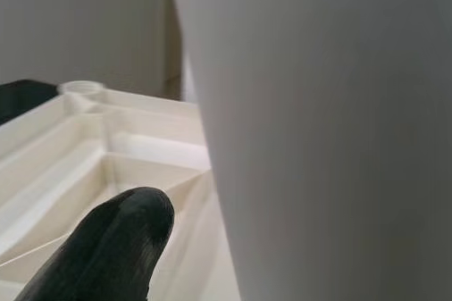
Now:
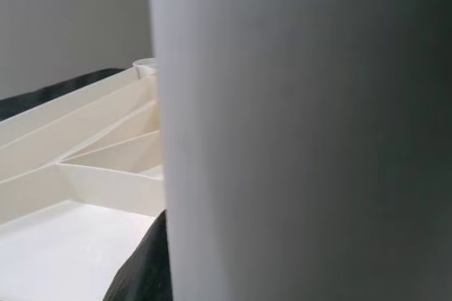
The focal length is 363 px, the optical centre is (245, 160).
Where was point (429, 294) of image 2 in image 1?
out of view
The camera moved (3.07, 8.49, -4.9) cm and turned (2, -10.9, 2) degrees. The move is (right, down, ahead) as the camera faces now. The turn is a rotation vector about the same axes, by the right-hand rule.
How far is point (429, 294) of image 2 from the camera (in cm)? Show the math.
Same point in image 1: out of view, so can't triangulate
Depth ≈ 5.7 cm
